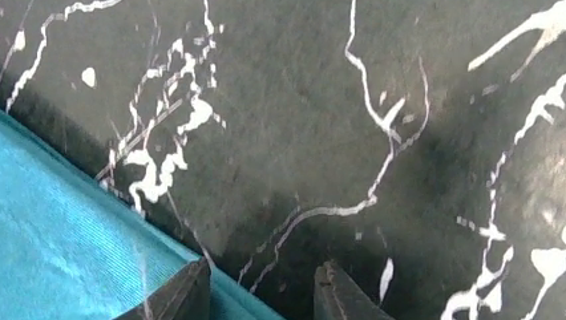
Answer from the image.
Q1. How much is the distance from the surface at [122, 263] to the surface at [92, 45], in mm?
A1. About 63 mm, straight-line.

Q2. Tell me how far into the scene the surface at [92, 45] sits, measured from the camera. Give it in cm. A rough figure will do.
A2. Roughly 17 cm from the viewpoint.

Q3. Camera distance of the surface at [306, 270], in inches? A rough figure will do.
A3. 6 in, roughly.

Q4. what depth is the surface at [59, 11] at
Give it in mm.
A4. Close to 173 mm.

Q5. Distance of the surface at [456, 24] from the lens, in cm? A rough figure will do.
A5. 14 cm.

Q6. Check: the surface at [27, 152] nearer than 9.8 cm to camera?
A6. No.

